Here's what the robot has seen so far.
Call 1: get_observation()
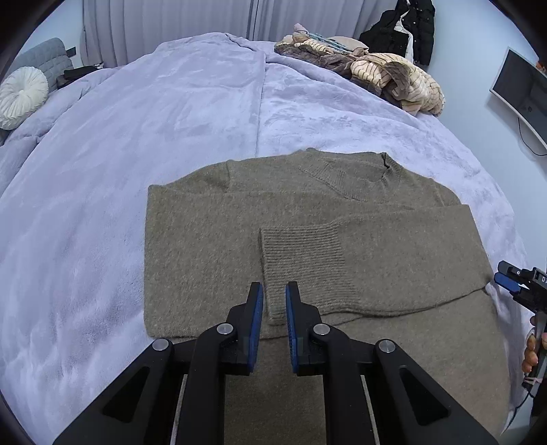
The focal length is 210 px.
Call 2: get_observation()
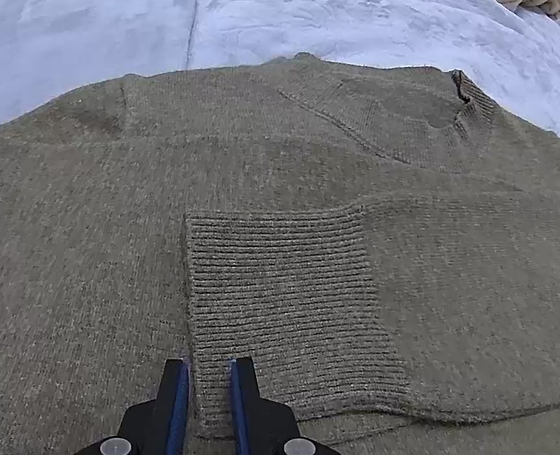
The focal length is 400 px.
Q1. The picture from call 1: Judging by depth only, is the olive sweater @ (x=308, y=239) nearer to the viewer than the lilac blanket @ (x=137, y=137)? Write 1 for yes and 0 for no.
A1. 1

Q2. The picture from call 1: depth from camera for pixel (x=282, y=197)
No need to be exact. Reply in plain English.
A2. Its depth is about 0.21 m.

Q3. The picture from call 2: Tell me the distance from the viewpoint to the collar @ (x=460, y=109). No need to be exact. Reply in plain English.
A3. 0.25 m from the camera.

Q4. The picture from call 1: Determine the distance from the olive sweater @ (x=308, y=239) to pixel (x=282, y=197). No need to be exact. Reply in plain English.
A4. Just about 0.05 m.

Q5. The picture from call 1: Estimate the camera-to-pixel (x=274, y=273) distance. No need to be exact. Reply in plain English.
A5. It's roughly 0.16 m from the lens.

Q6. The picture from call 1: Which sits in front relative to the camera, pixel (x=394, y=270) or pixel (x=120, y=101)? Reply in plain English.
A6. Pixel (x=394, y=270) is nearer.

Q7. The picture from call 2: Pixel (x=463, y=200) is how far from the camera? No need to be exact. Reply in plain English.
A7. Close to 0.19 m.

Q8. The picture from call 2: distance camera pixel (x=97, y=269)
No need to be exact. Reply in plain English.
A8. Its depth is about 0.13 m.

